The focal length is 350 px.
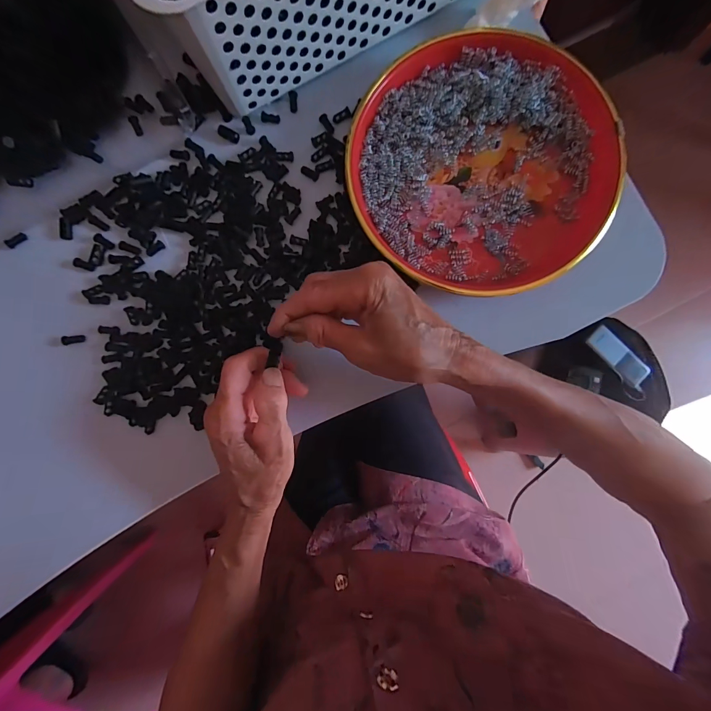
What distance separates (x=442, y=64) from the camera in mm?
300

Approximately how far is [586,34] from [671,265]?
36.94 inches

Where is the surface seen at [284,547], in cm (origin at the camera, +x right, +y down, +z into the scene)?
(-8.4, 23.0, 41.4)

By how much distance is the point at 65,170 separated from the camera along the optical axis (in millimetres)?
308

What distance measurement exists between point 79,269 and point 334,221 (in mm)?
231

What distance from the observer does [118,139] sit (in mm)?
310

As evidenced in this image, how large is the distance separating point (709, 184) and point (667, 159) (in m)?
0.175

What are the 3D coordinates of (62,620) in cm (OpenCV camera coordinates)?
(-56.8, 51.3, 67.0)

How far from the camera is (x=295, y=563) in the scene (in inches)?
15.68

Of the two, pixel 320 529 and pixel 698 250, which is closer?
pixel 320 529

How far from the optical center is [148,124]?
0.313 m

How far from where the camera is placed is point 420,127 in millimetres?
299

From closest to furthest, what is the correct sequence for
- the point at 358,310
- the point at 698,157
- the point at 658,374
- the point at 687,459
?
the point at 358,310 < the point at 687,459 < the point at 658,374 < the point at 698,157

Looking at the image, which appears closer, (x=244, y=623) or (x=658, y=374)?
(x=244, y=623)

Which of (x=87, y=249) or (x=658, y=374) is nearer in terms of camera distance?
(x=87, y=249)

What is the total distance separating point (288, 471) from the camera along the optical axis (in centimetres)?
25.1

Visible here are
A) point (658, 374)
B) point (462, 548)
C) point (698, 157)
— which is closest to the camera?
point (462, 548)

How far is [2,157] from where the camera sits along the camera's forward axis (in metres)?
0.299

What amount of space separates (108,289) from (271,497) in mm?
232

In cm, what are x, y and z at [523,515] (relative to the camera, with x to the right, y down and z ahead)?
(35.0, 33.2, 72.0)

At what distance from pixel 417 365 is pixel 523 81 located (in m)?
0.274

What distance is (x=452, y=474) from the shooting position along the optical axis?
0.456m

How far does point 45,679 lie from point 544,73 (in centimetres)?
154.2
